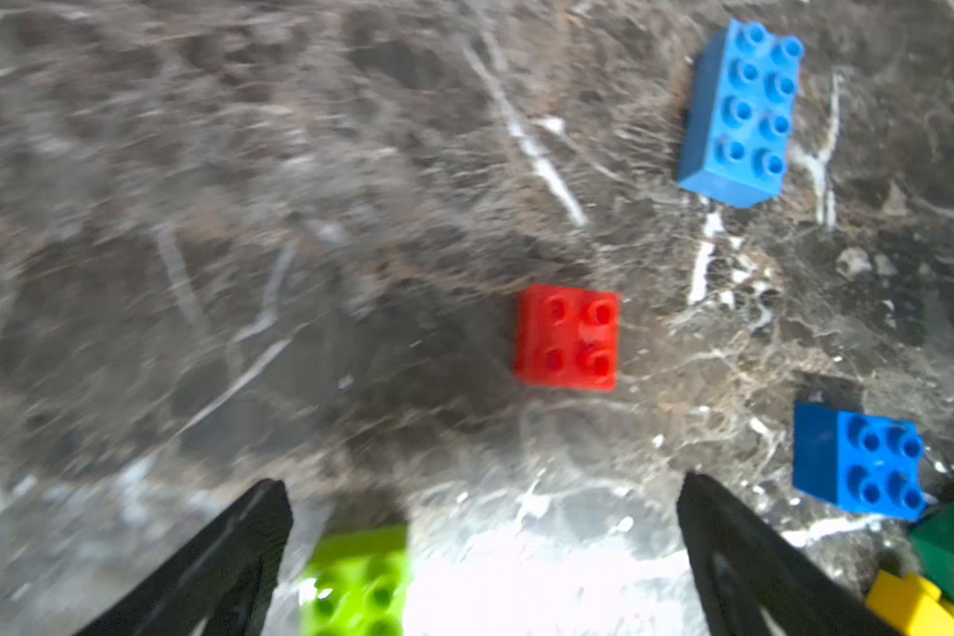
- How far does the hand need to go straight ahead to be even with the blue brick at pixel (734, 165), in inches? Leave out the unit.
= 3.6
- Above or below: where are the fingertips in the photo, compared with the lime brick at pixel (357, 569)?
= Above.
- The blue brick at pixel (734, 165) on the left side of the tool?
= Nope.
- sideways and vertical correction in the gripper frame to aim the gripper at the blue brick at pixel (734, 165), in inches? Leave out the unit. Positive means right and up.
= 3.9, 1.9
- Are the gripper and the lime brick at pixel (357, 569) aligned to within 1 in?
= Nope.
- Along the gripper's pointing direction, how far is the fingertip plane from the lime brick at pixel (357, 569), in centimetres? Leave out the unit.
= 0.7
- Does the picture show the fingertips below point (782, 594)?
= Nope.
